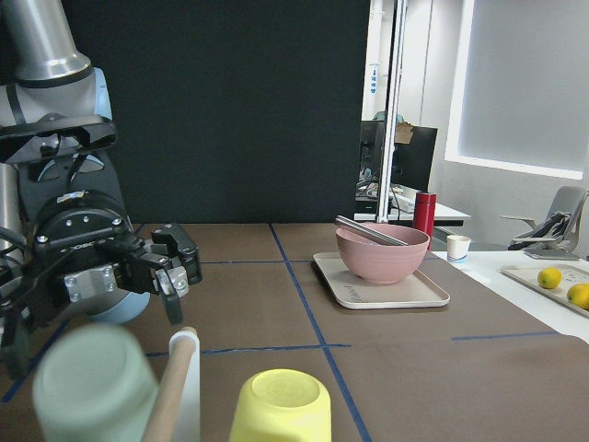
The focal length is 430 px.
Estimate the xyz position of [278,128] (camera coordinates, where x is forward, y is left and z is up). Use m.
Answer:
(1.358, 0.055, 0.291)

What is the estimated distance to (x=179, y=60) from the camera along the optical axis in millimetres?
1266

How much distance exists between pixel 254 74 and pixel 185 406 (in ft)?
3.85

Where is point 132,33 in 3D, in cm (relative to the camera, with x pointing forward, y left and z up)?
(123.1, 47.1, 53.9)

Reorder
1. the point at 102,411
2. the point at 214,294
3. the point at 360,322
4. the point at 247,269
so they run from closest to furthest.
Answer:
the point at 102,411 → the point at 360,322 → the point at 214,294 → the point at 247,269

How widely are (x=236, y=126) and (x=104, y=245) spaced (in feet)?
3.32

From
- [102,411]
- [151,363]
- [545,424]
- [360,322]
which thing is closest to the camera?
[102,411]

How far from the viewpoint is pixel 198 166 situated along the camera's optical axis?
1.34 metres

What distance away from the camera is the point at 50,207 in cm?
37.6

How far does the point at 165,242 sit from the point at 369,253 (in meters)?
0.52

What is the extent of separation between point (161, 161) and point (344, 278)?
2.405 ft

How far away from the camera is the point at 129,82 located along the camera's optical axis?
4.137 feet

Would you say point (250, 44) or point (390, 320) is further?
point (250, 44)

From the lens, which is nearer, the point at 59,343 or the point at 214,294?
the point at 59,343

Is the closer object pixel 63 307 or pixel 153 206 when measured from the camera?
pixel 63 307

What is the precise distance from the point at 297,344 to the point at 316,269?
345mm

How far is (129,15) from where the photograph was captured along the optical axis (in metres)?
1.22

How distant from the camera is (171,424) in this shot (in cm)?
21.2

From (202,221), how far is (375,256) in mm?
721

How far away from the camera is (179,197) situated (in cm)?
135.5

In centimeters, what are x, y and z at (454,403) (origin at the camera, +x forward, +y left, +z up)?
(51.2, -19.1, -22.2)

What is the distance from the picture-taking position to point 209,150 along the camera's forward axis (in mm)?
1338

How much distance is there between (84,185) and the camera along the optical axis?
1.324ft
